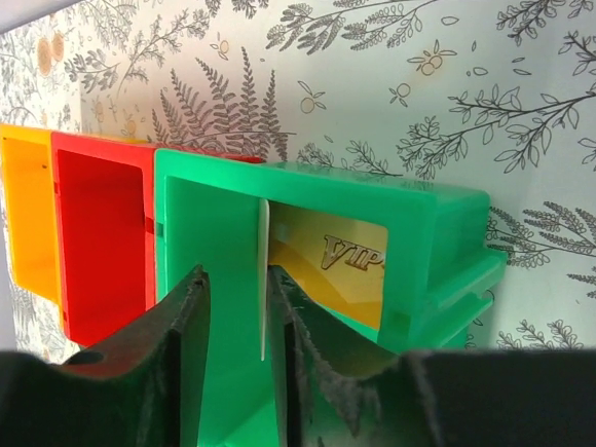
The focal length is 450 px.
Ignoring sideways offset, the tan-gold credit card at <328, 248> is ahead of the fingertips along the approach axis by 3 cm.
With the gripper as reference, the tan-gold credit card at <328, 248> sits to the right.
